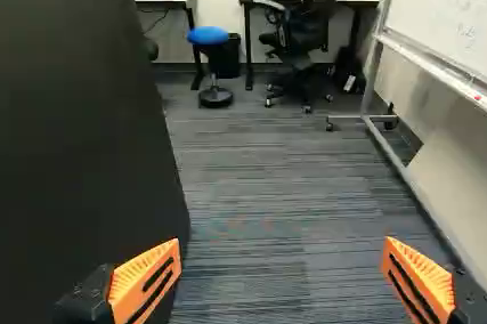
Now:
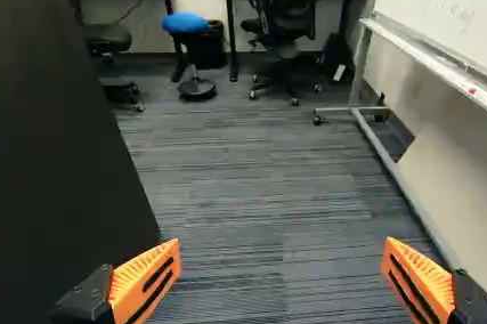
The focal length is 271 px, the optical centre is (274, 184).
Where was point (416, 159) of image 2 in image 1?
[424, 163]
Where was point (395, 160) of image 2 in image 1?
[404, 164]
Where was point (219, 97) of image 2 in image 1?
[236, 104]
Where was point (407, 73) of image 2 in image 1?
[416, 84]
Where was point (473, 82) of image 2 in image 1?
[478, 91]
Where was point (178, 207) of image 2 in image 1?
[201, 203]
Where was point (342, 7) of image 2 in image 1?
[353, 22]
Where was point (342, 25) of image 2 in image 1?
[352, 39]
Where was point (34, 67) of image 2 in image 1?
[118, 69]
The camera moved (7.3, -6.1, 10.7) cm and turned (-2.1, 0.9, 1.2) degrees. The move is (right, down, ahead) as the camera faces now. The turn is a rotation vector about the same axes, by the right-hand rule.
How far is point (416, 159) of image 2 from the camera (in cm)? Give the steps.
In image 1: (424, 163)
Lens distortion: small
Without the rotation = (424, 163) rotated by (2.1, -0.9, -1.2) degrees = (418, 150)
Parallax in y = 150 − 159 = -9 px, too small to triangulate
Estimated depth ≈ 139.0 cm
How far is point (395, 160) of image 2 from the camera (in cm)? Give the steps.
In image 1: (404, 164)
Lens distortion: small
Without the rotation = (404, 164) rotated by (2.1, -0.9, -1.2) degrees = (399, 151)
Parallax in y = 151 − 160 = -9 px, too small to triangulate
Estimated depth ≈ 166.5 cm
